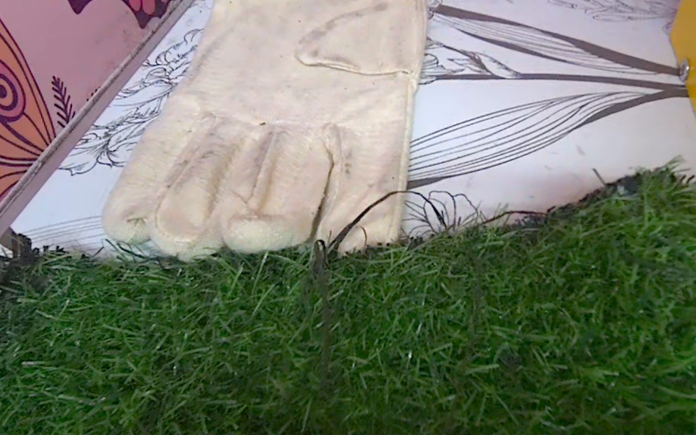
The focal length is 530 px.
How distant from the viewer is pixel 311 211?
22.3 centimetres

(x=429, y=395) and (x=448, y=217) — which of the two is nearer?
(x=429, y=395)

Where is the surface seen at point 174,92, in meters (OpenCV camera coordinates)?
(-0.093, -0.064, 0.298)

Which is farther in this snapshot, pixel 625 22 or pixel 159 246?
pixel 625 22

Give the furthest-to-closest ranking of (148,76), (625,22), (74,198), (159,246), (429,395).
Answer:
(148,76) → (625,22) → (74,198) → (159,246) → (429,395)

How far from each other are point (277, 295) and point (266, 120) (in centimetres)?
10.9

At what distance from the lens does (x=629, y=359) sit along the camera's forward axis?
143 mm

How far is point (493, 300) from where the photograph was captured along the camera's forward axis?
0.563 feet

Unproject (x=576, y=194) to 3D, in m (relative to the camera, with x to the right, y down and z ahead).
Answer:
(0.100, -0.010, 0.223)

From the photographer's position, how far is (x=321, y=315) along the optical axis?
18.2 cm

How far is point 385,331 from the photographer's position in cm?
17.3

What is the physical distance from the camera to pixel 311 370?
169 mm

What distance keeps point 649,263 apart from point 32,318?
0.217 metres

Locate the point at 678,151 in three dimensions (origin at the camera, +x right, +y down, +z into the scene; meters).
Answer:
(0.152, -0.028, 0.228)

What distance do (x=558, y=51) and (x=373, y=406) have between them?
21.9 centimetres

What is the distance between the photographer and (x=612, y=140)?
0.783ft

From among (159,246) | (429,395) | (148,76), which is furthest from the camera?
(148,76)

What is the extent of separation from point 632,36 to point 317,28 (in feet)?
0.601

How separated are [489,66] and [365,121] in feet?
0.265

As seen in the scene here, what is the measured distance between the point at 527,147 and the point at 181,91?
0.611ft

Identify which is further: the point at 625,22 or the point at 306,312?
the point at 625,22

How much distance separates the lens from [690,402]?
0.429ft

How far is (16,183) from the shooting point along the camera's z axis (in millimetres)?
357
